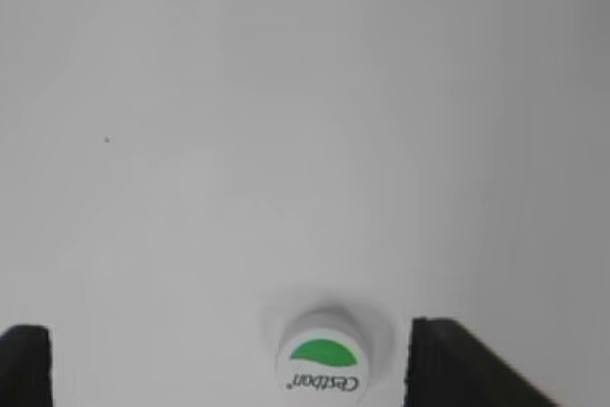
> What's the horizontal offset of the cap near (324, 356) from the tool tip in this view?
Right: 32 mm.
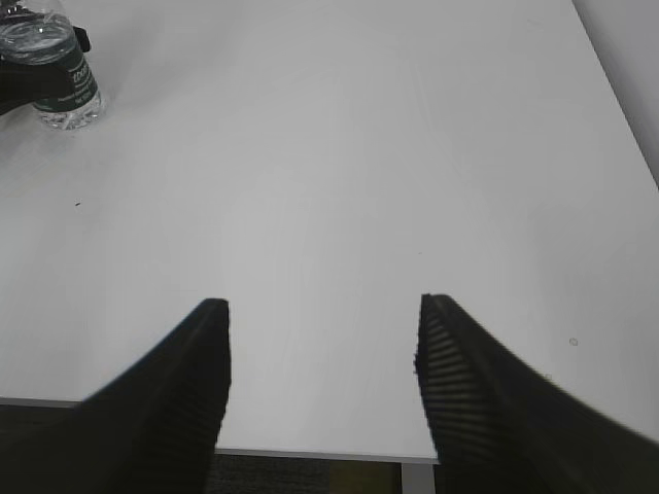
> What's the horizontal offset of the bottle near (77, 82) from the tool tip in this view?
Left: 221 mm.
